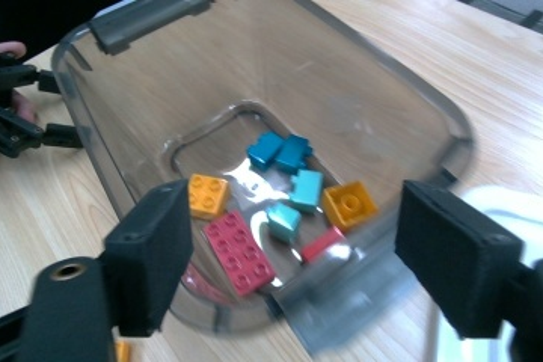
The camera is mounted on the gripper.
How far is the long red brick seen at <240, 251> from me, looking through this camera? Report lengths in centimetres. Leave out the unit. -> 25
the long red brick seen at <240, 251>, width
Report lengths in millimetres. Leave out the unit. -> 31
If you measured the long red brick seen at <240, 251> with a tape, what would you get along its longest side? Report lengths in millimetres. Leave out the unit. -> 63
